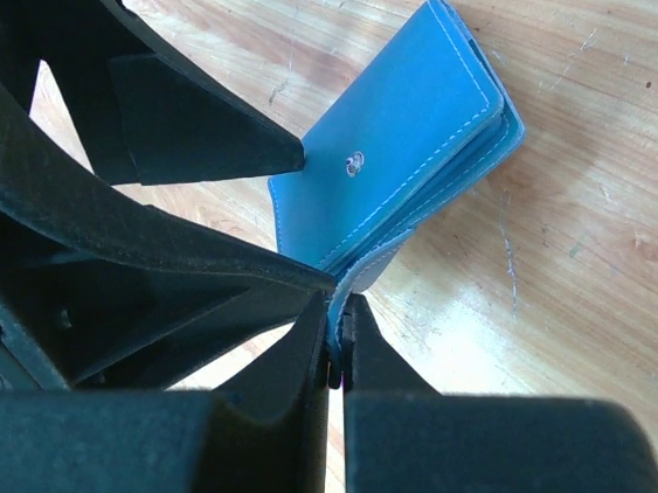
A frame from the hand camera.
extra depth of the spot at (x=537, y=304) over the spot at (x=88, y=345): 1.6 inches
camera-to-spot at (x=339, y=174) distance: 7.1 inches
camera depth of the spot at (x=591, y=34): 6.0 inches
